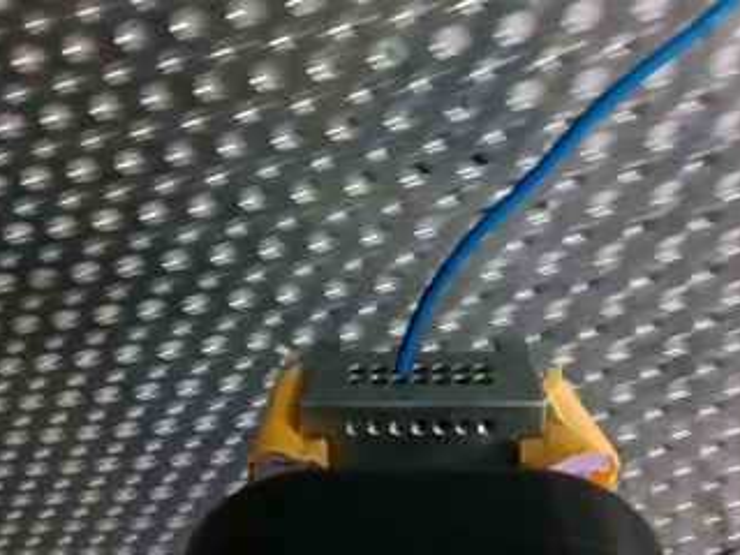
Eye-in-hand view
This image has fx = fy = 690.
What distance separates the point at (204, 31) from the camera?
A: 228 millimeters
B: 465 millimeters
A
What distance separates the point at (267, 225) from the camera?
A: 258 millimeters
B: 471 millimeters
A
What distance separates the point at (137, 329) from the camera?
A: 2296 millimeters
B: 583 millimeters
C: 294 millimeters
D: 1157 millimeters
C
What distance separates the point at (126, 484) from the camera?
A: 198 millimeters
B: 344 millimeters
C: 1038 millimeters
D: 597 millimeters
B
What distance separates the point at (269, 165) from the camera?
A: 167 millimeters
B: 362 millimeters
C: 246 millimeters
C
What distance separates the point at (412, 232) from the camera?
A: 457 millimeters
B: 248 millimeters
B
What is the depth value of the point at (618, 47)?
A: 206 millimeters
B: 431 millimeters
A
Between the point at (126, 484) and the point at (269, 165), what's the distance?
A: 190 millimeters
B: 910 millimeters
C: 415 millimeters
D: 1992 millimeters
A
